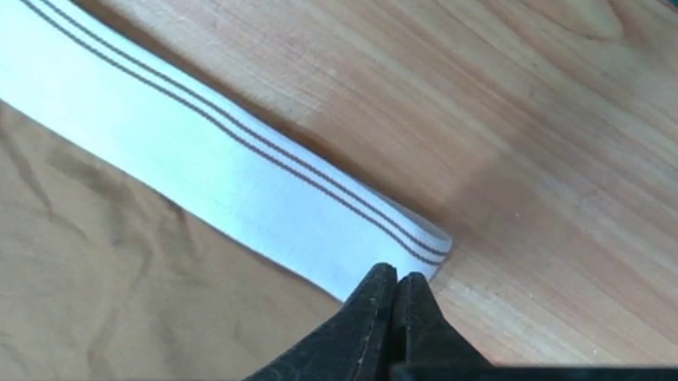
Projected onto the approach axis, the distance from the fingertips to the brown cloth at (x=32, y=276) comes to 1 in.
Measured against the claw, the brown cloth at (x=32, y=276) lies left.
